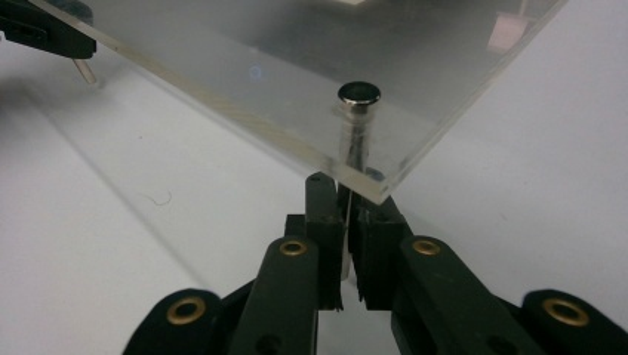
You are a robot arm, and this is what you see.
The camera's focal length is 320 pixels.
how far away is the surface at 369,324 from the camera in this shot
10.6 cm

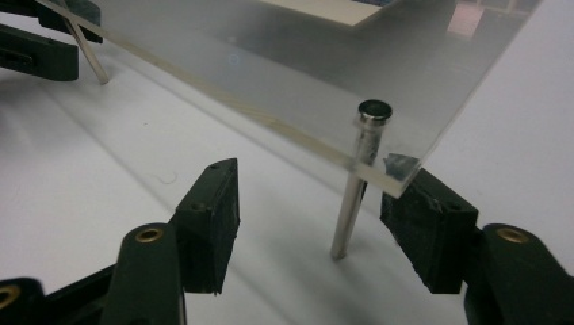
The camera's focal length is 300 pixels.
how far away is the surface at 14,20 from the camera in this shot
31.7 cm

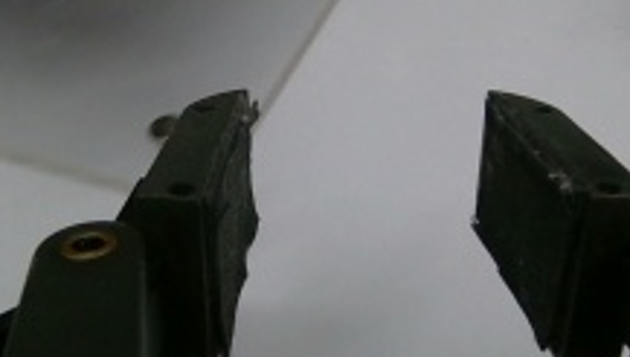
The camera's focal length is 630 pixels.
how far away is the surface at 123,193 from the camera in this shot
20.5 cm

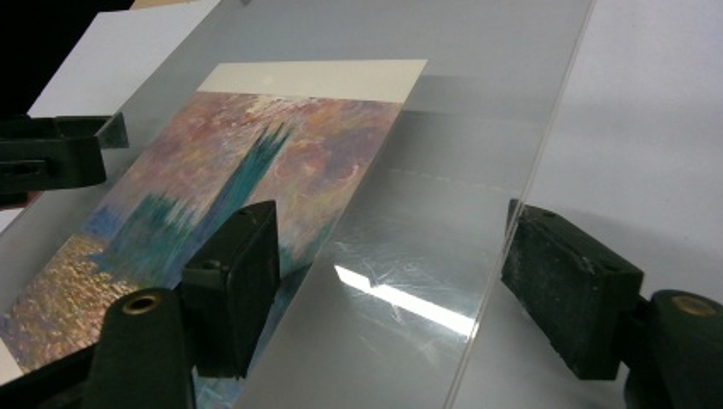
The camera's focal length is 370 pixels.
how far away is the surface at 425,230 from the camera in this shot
13.5 cm

